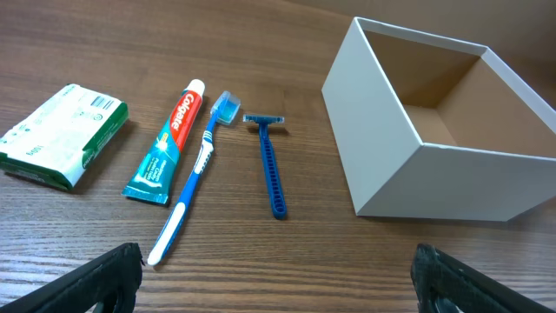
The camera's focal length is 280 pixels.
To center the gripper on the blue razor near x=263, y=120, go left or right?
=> Left.
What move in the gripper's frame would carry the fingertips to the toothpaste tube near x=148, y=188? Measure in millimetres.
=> Left: 103mm, down: 47mm and forward: 117mm.
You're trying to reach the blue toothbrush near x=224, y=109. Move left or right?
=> Left.
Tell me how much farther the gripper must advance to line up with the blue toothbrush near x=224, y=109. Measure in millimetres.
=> 217mm.
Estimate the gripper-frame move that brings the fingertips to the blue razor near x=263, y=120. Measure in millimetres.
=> Left: 16mm, down: 23mm and forward: 210mm.
